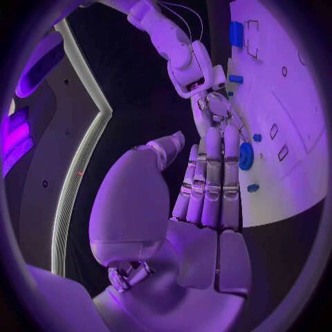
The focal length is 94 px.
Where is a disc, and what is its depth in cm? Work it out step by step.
Pixel: (246, 156)
Edges: (246, 142), (246, 170)
Apparent size = 170 - 142 = 28 px
Real size ≈ 5.9 cm
Depth = focal length · real size / apparent size = 94 · 5.9 / 28 = 19.8 cm
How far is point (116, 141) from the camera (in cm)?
101.9
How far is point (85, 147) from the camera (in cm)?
100.5
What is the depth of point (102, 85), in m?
1.020
